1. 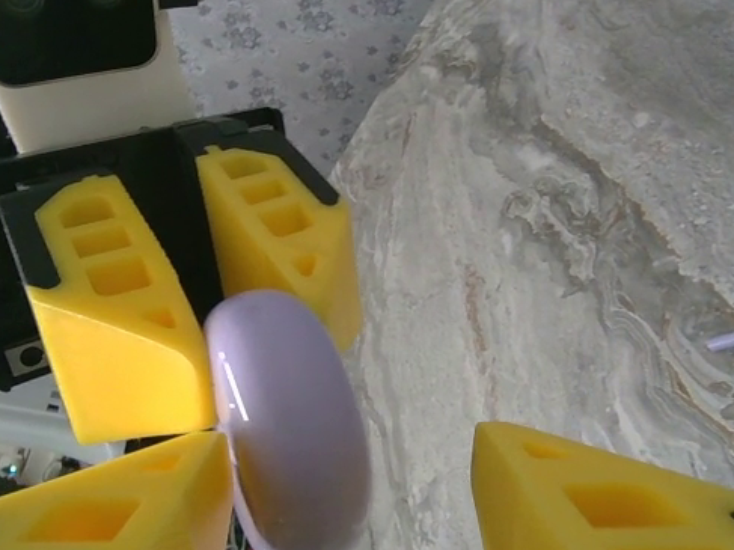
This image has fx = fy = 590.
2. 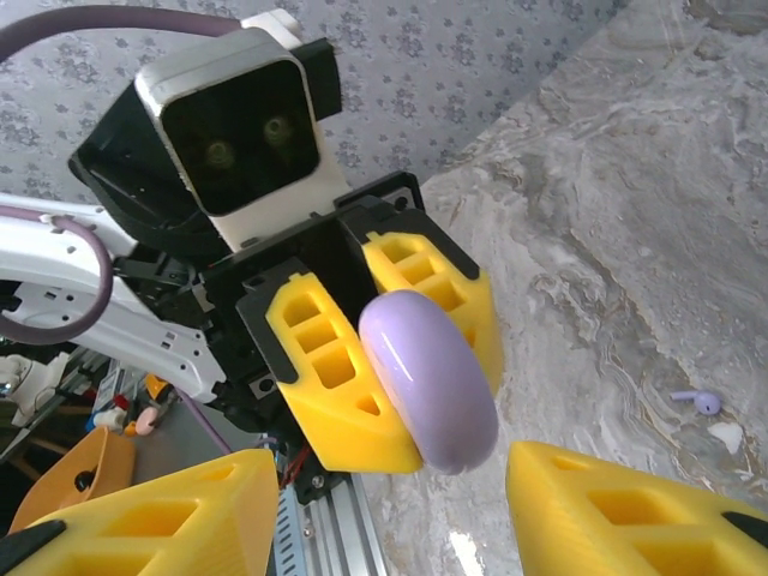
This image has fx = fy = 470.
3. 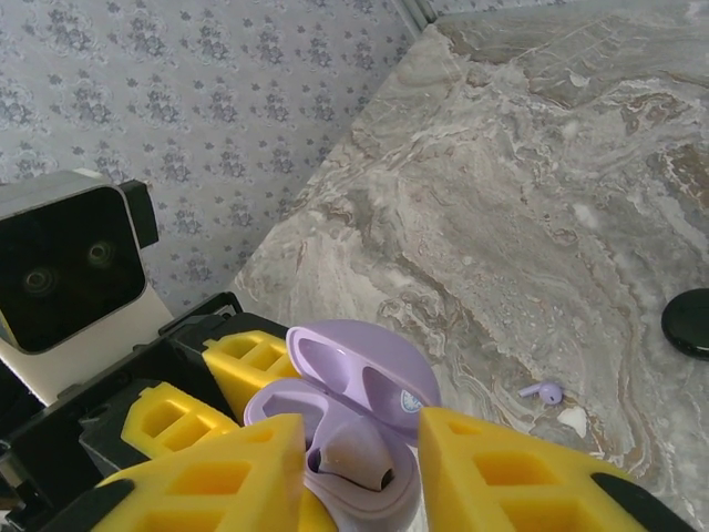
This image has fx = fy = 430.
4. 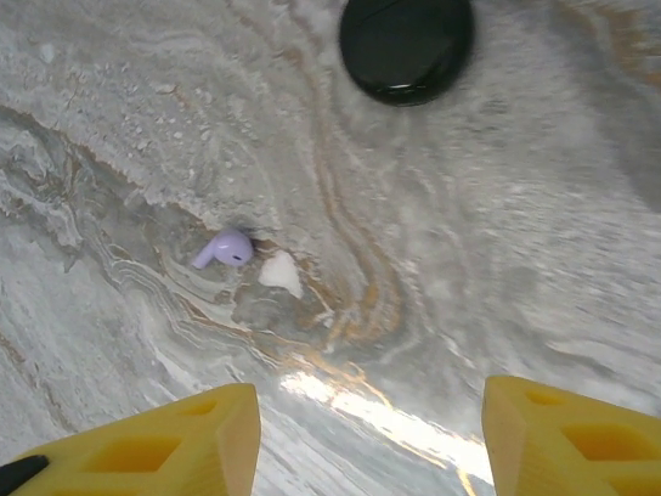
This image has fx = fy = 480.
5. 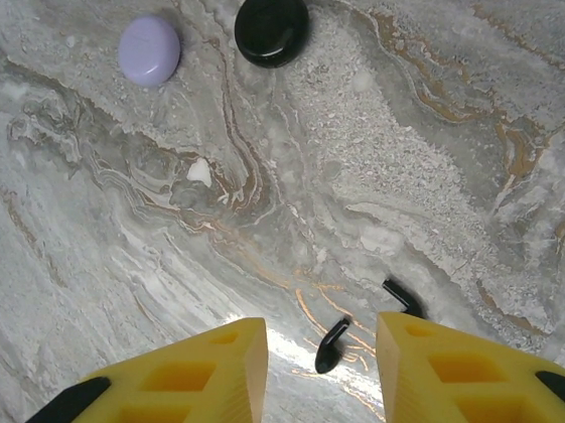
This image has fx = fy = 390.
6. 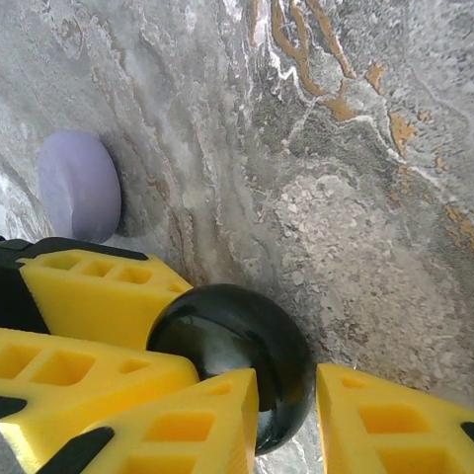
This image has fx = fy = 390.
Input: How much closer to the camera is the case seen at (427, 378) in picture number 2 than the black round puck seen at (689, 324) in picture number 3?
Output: 17.8 centimeters
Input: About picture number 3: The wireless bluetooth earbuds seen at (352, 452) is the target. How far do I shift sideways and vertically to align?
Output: 0.2 centimeters to the left, then 0.7 centimeters down
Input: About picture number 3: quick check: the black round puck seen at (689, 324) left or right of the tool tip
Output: right
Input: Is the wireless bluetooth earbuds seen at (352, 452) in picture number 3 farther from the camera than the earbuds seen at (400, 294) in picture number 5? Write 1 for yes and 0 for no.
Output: 0
